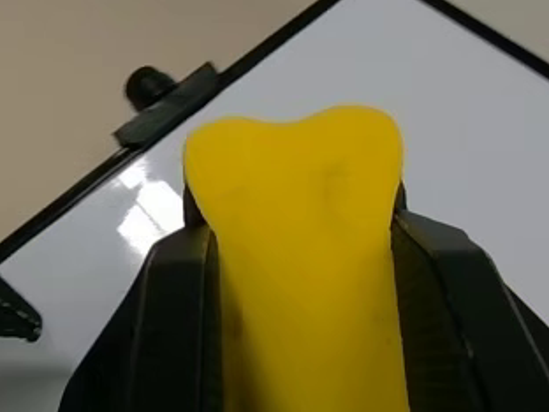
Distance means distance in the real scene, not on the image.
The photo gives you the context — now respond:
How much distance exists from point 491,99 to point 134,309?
11.1 cm

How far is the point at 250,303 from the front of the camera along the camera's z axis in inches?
3.66

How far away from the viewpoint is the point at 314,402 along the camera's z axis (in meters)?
0.087

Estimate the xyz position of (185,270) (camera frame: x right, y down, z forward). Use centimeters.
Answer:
(-1.1, 0.8, 8.2)

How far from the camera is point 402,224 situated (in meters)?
0.096

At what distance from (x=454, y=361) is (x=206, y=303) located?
0.027 metres

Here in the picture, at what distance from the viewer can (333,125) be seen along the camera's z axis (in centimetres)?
10.8

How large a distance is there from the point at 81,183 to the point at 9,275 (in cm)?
2.8

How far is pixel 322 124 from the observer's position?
108mm

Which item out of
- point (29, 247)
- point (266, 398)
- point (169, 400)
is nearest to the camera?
point (169, 400)

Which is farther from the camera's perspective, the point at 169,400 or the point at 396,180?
the point at 396,180

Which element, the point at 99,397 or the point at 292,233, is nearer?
the point at 99,397

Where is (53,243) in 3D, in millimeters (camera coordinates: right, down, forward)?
(-52, 9, 160)

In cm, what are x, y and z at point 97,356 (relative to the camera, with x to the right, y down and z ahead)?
(-1.9, 1.6, 7.2)

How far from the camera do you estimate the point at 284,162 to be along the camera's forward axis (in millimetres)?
105

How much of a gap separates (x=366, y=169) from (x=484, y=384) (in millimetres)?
45

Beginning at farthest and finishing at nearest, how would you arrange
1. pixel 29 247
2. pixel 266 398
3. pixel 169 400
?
1. pixel 29 247
2. pixel 266 398
3. pixel 169 400

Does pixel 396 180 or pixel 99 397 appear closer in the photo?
pixel 99 397

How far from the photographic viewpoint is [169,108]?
174 millimetres

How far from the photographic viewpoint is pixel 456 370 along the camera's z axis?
69 millimetres

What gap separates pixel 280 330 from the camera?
0.091 m

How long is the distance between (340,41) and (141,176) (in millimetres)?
62
